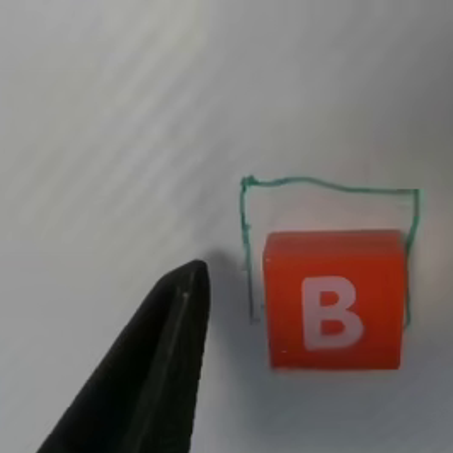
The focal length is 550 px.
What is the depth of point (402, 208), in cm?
12.5
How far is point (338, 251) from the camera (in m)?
0.118
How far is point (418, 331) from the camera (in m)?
0.139
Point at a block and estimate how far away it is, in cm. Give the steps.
Location: (336, 269)
Edge pixels: (266, 299), (404, 299)
Apparent size = 404 - 266 = 138 px
True size ~ 3.0 cm
Distance from the camera = focal length * true size / apparent size = 550 * 3.0 / 138 = 12.0 cm
